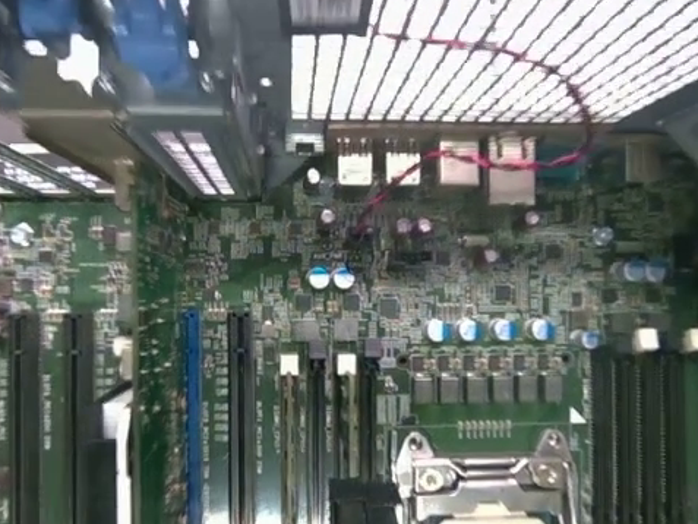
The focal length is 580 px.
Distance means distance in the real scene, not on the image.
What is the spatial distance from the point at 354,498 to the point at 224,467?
0.308 feet

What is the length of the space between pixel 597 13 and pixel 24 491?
23.4cm

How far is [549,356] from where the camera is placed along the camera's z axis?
234mm

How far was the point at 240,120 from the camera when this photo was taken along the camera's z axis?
136 millimetres

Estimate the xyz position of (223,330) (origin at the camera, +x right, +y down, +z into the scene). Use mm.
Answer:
(-49, 26, 223)

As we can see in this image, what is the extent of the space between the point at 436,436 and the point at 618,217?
0.116 meters

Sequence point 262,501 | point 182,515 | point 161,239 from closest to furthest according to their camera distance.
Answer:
1. point 161,239
2. point 182,515
3. point 262,501

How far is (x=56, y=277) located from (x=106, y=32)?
0.134 meters

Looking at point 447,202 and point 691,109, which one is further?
point 447,202

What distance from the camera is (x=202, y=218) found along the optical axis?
0.737 ft

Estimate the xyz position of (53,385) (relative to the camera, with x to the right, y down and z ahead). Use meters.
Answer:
(-0.113, 0.047, 0.215)

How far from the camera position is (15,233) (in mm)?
216

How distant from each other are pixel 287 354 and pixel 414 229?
6.8 centimetres

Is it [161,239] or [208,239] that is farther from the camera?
[208,239]

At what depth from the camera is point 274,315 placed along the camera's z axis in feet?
0.737

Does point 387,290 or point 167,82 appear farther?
point 387,290

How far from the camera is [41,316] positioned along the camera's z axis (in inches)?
8.45

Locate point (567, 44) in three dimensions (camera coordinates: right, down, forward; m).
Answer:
(0.049, -0.049, 0.135)

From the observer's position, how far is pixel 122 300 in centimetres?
21.9

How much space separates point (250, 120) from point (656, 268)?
17.1 cm

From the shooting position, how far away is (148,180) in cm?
15.8

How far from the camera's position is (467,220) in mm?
234

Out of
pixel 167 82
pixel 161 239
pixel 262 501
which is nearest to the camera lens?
pixel 167 82
